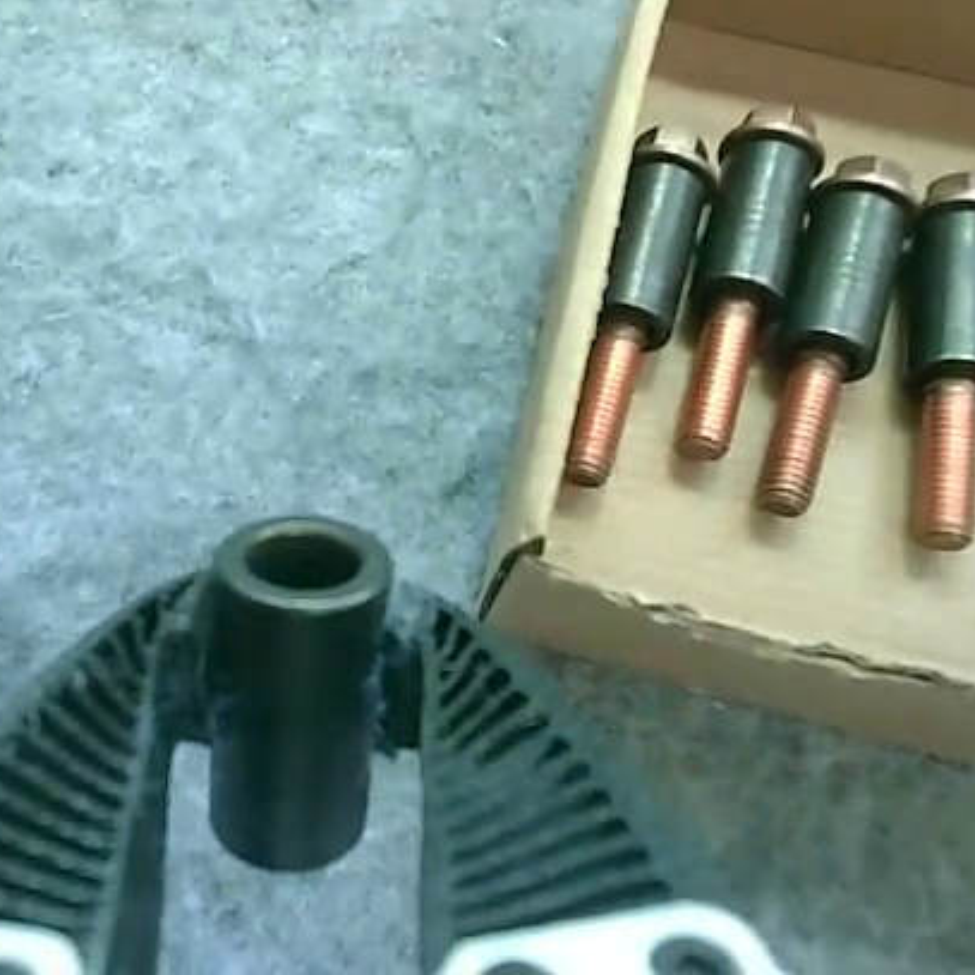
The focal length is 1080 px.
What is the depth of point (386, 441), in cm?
20.5
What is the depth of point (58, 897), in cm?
8.0
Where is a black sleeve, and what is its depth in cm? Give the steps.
Pixel: (293, 676)
Edges: (264, 867), (303, 517)
Size in pixels = √((303 − 264)² + (867 − 517)²) = 352 px
Physical size ≈ 4.0 cm
Depth = focal length × physical size ÷ size in pixels = 1080 × 4.0 ÷ 352 = 12.3 cm
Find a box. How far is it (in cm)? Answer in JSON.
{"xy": [762, 652], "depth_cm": 14.4}
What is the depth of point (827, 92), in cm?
24.1
